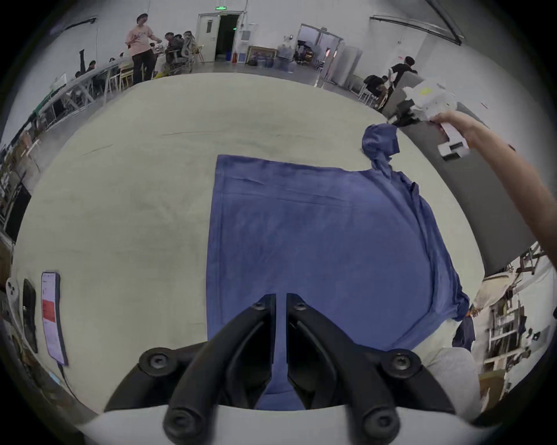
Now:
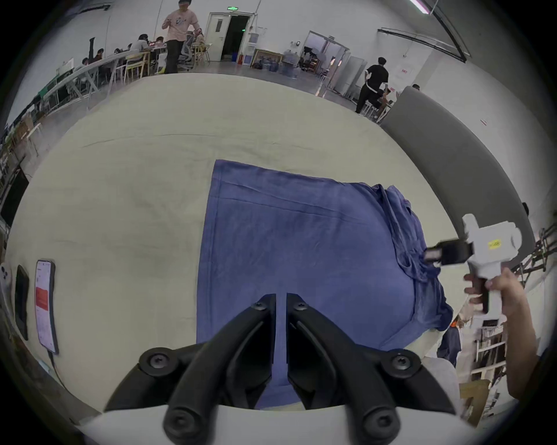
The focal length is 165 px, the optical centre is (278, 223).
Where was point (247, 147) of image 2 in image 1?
[249, 140]
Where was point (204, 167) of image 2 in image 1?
[207, 163]
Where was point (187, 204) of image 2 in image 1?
[191, 203]
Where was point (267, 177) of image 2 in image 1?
[273, 169]
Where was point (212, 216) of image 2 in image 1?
[217, 213]
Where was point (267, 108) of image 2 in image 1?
[267, 102]
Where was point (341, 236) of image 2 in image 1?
[354, 226]
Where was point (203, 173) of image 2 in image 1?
[206, 170]
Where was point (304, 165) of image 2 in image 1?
[310, 155]
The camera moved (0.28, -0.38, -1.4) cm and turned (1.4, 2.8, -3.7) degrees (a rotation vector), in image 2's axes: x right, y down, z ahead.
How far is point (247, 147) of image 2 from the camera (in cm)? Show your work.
In image 1: (249, 140)
Lens distortion: too large to triangulate
Depth ≈ 34.3 cm
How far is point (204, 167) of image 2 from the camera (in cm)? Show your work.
In image 1: (207, 163)
Lens distortion: too large to triangulate
Depth ≈ 27.7 cm
